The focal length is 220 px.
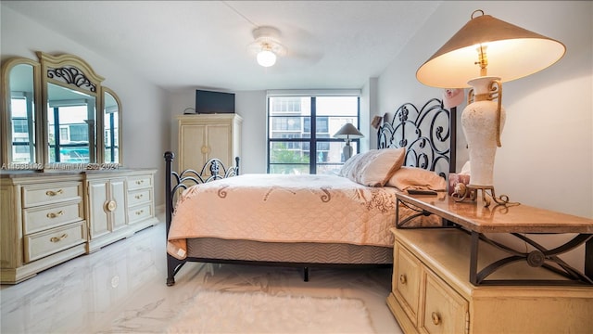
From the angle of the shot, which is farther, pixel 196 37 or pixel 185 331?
pixel 196 37

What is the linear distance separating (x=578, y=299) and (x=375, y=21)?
86.9 inches

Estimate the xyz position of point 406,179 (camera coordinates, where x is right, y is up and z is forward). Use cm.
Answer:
(75, -9, 153)

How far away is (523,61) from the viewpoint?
3.26 feet

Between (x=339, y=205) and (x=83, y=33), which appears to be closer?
(x=339, y=205)

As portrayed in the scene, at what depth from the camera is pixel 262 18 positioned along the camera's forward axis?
6.51 ft

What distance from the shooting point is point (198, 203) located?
1551 millimetres

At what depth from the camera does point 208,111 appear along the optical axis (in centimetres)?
404

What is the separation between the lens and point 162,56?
2799 millimetres

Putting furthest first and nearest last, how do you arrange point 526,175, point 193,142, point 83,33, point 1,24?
point 193,142
point 83,33
point 1,24
point 526,175

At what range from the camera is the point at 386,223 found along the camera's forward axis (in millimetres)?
1445

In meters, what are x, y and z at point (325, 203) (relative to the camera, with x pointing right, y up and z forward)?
(0.19, -0.24, 1.48)

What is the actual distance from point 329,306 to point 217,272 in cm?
96

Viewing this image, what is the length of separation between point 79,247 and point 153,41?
87.3 inches

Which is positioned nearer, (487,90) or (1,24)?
(487,90)

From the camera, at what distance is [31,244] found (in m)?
1.79

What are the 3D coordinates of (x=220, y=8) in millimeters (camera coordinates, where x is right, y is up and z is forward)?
(-638, 1334, 1893)

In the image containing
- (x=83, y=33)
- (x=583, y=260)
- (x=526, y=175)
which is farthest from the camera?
(x=83, y=33)

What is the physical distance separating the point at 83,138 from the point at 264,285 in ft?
8.67

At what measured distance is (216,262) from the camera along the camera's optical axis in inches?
63.4

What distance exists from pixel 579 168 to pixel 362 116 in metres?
3.26

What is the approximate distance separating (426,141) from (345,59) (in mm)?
1525

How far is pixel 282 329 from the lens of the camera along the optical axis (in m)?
1.21
